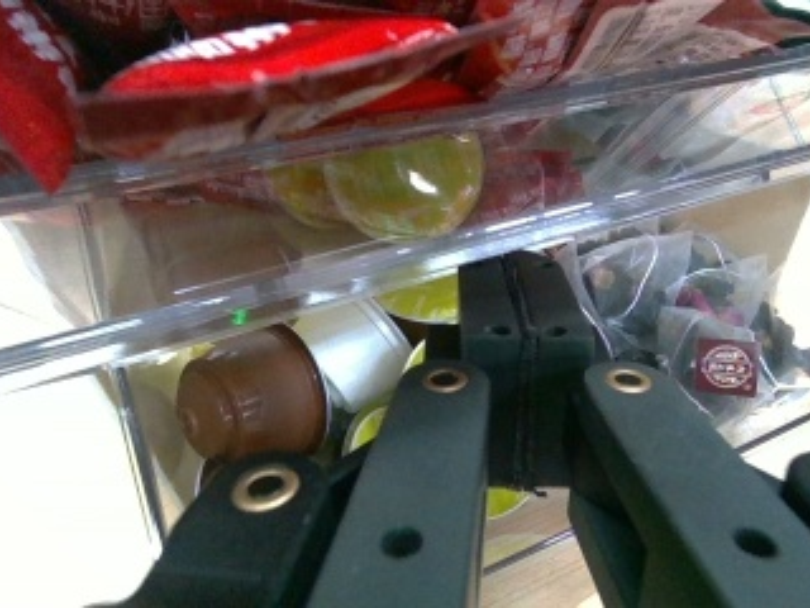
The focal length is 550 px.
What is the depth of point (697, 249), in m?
0.240
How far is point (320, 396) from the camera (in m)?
0.180
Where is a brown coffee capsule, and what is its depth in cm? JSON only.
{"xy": [251, 396], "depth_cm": 17.1}
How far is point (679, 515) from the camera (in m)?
0.053
